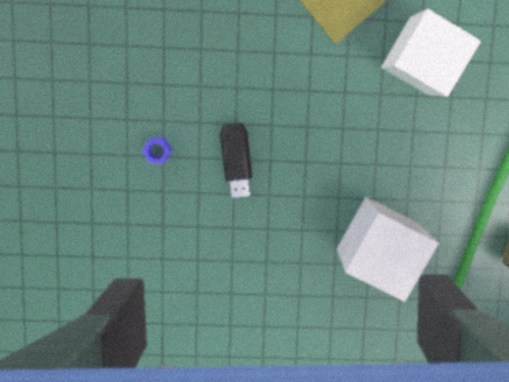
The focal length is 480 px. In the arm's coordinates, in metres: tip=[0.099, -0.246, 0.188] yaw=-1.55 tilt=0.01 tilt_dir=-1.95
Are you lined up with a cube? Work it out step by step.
Cube: at (430, 53)
Where the gripper would land: (278, 166)
Offset right in the picture ≈ 0.092 m
Offset up in the picture ≈ 0.074 m
Picture right, in the arm's axes = (cos(yaw), sin(yaw)) = (cos(-1.55), sin(-1.55)) = (0.021, -1.000)
Picture up, in the arm's axes = (-sin(yaw), cos(yaw)) = (1.000, 0.021)
Move = offset right * picture right + offset up * picture up = 0.092 * (0.021, -1.000) + 0.074 * (1.000, 0.021) = (0.076, -0.090) m
Goal = tip + move = (0.099, -0.246) + (0.076, -0.090) = (0.175, -0.336) m
Length of the move = sqrt(0.076^2 + (-0.090)^2) = 0.118 m
Lined up (within 0.02 m)? 0.118 >= 0.02, so no
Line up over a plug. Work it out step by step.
Plug: at (236, 158)
Where the gripper would land: (278, 166)
Offset right in the picture ≈ -0.028 m
Offset up in the picture ≈ 0.008 m
Picture right, in the arm's axes = (cos(yaw), sin(yaw)) = (cos(-1.55), sin(-1.55)) = (0.021, -1.000)
Picture up, in the arm's axes = (-sin(yaw), cos(yaw)) = (1.000, 0.021)
Move = offset right * picture right + offset up * picture up = -0.028 * (0.021, -1.000) + 0.008 * (1.000, 0.021) = (0.007, 0.028) m
Goal = tip + move = (0.099, -0.246) + (0.007, 0.028) = (0.106, -0.218) m
Length of the move = sqrt(0.007^2 + 0.028^2) = 0.029 m
Lined up to begin with (within 0.02 m)? 0.029 >= 0.02, so no
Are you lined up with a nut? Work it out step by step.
Nut: at (152, 156)
Where the gripper would land: (278, 166)
Offset right in the picture ≈ -0.086 m
Offset up in the picture ≈ 0.010 m
Picture right, in the arm's axes = (cos(yaw), sin(yaw)) = (cos(-1.55), sin(-1.55)) = (0.021, -1.000)
Picture up, in the arm's axes = (-sin(yaw), cos(yaw)) = (1.000, 0.021)
Move = offset right * picture right + offset up * picture up = -0.086 * (0.021, -1.000) + 0.010 * (1.000, 0.021) = (0.008, 0.086) m
Goal = tip + move = (0.099, -0.246) + (0.008, 0.086) = (0.107, -0.160) m
Length of the move = sqrt(0.008^2 + 0.086^2) = 0.086 m
Lined up (within 0.02 m)? 0.086 >= 0.02, so no
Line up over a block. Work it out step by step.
Block: at (385, 248)
Where the gripper would land: (278, 166)
Offset right in the picture ≈ 0.066 m
Offset up in the picture ≈ -0.045 m
Picture right, in the arm's axes = (cos(yaw), sin(yaw)) = (cos(-1.55), sin(-1.55)) = (0.021, -1.000)
Picture up, in the arm's axes = (-sin(yaw), cos(yaw)) = (1.000, 0.021)
Move = offset right * picture right + offset up * picture up = 0.066 * (0.021, -1.000) + (-0.045) * (1.000, 0.021) = (-0.044, -0.067) m
Goal = tip + move = (0.099, -0.246) + (-0.044, -0.067) = (0.055, -0.313) m
Length of the move = sqrt((-0.044)^2 + (-0.067)^2) = 0.080 m
Lined up to begin with (within 0.02 m)? 0.080 >= 0.02, so no
